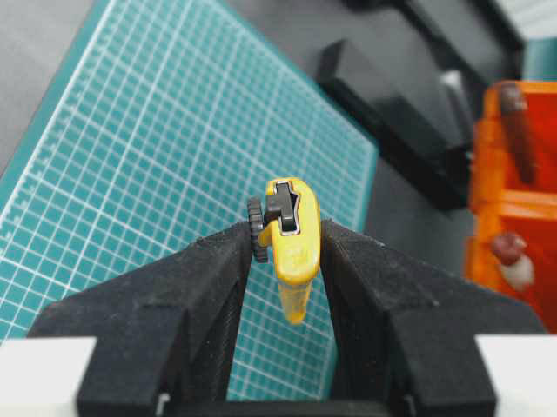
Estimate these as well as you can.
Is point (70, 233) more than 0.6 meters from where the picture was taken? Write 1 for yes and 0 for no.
0
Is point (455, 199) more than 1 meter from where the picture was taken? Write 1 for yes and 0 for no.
0
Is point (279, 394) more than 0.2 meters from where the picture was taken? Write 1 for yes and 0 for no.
1
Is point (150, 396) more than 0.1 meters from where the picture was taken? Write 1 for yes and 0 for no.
0
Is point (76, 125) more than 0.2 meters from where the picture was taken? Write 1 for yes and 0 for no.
1
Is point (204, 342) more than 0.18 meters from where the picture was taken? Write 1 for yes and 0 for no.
0
